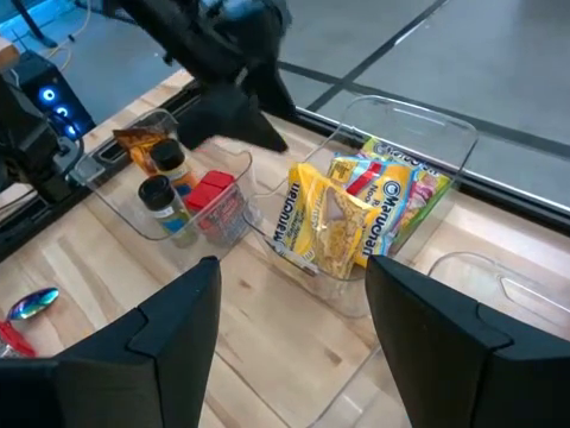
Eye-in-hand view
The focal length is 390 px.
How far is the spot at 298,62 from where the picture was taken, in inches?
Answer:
About 99.5 inches
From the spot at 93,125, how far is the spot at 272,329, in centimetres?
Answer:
About 228.9 centimetres
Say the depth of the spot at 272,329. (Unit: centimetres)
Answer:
About 45.1 centimetres
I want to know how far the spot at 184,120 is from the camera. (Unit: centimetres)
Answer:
About 31.9 centimetres
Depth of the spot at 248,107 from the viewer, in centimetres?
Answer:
About 33.7 centimetres
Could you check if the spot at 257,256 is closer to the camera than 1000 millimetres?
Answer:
Yes
